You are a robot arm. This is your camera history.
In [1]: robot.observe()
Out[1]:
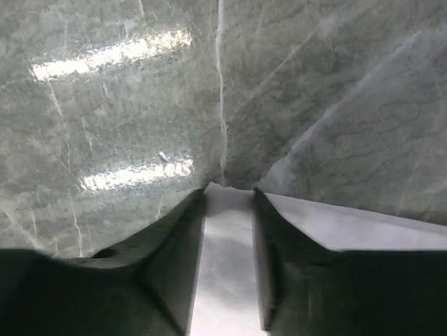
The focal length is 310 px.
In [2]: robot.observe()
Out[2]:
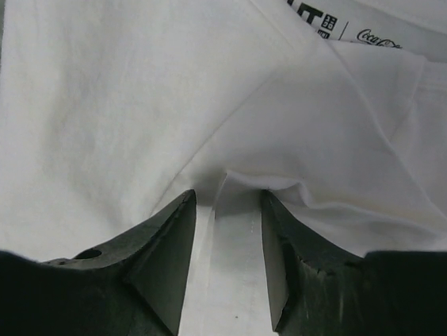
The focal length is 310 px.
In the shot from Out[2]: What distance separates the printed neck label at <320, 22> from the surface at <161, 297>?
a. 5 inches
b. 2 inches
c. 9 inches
a
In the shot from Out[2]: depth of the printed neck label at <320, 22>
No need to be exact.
5 inches
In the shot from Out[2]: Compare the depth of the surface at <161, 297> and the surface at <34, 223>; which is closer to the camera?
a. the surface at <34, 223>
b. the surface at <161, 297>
b
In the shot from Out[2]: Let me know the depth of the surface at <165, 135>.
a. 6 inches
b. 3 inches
a
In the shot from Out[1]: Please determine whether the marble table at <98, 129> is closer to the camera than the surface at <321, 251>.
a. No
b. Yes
a
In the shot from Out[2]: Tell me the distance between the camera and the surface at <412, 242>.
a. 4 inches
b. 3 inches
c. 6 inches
c
